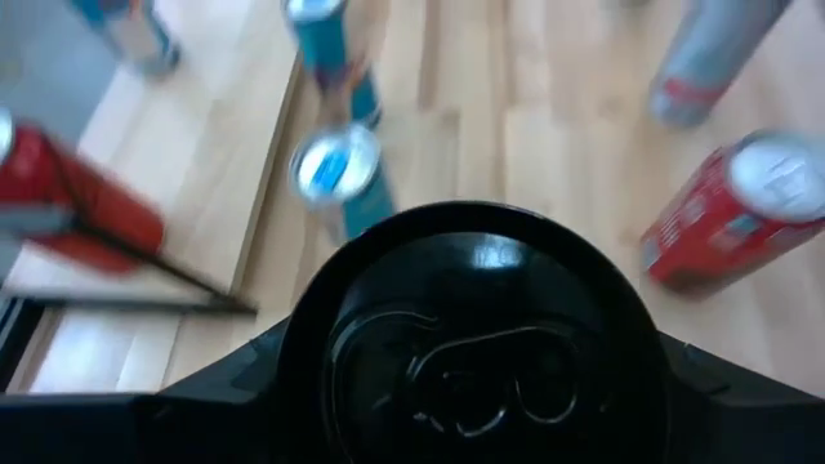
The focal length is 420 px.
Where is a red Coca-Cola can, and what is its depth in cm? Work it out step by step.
Location: (743, 214)
Endpoints: (708, 158), (765, 262)
Size in pixels = sqrt((765 - 708)**2 + (262 - 158)**2) = 119 px
Real size ~ 6.5 cm
Distance = focal length * real size / size in pixels = 420 * 6.5 / 119 = 22.9 cm
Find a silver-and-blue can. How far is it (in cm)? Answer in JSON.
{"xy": [330, 32], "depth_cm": 30.9}
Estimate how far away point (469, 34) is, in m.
0.458
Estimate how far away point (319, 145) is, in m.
0.243
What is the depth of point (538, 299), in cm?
7.7
